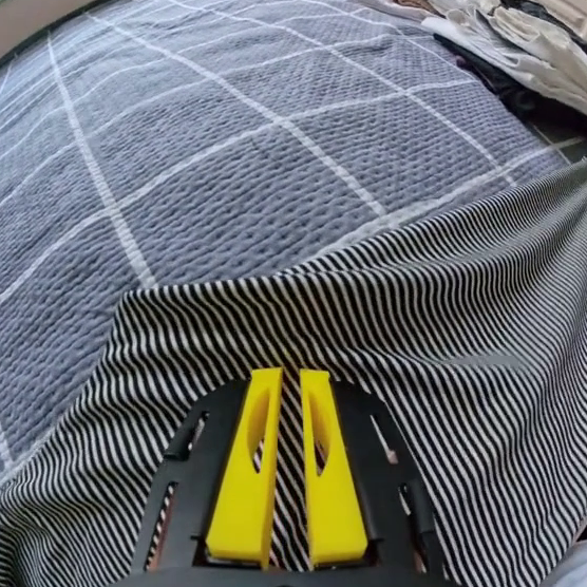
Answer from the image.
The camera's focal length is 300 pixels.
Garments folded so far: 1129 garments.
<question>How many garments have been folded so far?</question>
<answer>So far, 1129 garments have been folded.</answer>
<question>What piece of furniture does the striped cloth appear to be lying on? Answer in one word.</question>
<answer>Bed</answer>
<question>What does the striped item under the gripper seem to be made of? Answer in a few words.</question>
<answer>Soft, thin fabric</answer>
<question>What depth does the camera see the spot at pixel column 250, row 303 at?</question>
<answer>Depth: 183 mm.</answer>
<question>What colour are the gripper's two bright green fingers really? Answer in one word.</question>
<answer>Yellow</answer>
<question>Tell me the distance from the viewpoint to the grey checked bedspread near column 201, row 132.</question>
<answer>301 mm.</answer>
